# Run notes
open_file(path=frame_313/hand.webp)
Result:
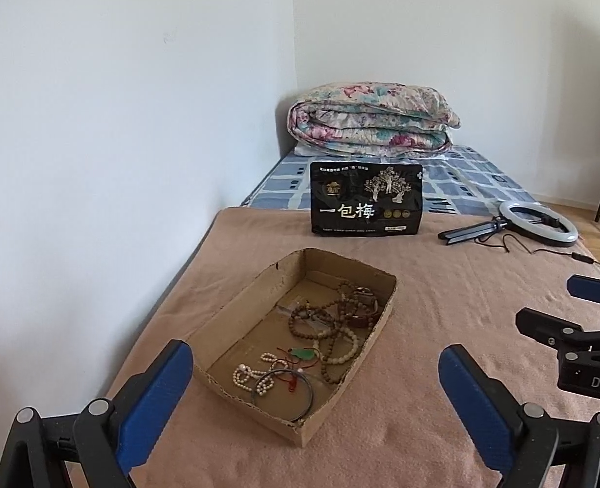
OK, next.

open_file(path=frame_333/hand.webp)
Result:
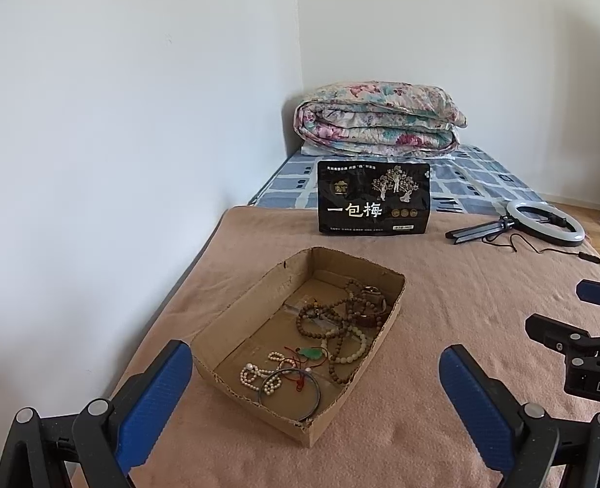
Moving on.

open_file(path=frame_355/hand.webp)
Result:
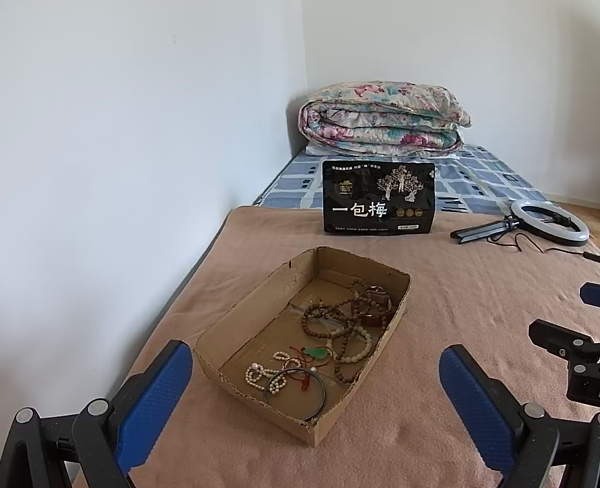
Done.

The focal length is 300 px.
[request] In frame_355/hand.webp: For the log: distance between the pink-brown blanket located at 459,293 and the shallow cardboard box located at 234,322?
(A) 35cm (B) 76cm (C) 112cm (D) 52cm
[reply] (A) 35cm
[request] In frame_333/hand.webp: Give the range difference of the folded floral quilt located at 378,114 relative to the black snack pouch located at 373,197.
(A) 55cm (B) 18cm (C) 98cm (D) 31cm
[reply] (A) 55cm
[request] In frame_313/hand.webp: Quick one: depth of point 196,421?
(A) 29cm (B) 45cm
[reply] (A) 29cm
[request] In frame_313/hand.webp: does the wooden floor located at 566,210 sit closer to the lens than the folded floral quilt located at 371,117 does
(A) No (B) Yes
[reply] (A) No
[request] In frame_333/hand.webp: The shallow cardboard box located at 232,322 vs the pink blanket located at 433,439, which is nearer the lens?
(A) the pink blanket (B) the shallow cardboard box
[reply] (A) the pink blanket
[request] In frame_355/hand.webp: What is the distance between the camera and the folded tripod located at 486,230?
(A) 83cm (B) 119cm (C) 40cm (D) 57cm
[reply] (D) 57cm
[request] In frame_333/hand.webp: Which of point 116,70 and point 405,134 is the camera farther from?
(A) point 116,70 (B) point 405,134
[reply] (B) point 405,134
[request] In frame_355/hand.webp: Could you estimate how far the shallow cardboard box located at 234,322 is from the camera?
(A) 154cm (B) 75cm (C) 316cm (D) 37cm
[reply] (D) 37cm
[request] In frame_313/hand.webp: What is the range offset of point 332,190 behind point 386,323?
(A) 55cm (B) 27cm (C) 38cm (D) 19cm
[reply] (D) 19cm
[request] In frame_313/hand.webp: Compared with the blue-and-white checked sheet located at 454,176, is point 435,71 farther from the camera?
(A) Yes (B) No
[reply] (A) Yes
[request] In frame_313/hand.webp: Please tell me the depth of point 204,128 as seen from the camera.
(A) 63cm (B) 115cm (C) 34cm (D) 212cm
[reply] (A) 63cm
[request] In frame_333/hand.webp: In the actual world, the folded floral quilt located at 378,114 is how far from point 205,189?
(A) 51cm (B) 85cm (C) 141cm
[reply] (B) 85cm
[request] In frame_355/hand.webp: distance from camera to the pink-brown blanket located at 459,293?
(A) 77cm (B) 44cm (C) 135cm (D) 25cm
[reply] (B) 44cm
